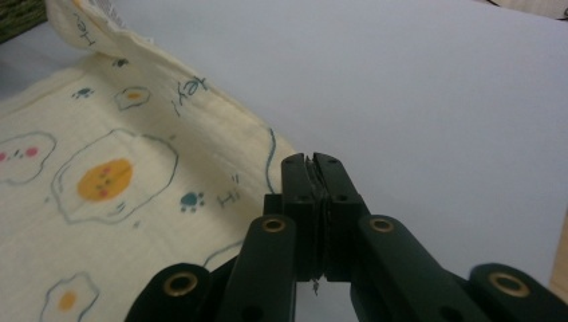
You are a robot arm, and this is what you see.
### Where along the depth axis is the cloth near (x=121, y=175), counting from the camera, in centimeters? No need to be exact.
approximately 20 centimeters

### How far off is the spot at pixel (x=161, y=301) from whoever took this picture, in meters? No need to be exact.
approximately 0.05 meters

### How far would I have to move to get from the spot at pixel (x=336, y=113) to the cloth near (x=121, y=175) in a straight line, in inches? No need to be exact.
approximately 6 inches

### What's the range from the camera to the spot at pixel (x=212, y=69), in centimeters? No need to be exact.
approximately 26 centimeters

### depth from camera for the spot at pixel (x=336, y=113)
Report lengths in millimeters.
approximately 219 millimeters

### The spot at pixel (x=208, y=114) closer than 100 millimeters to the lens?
no

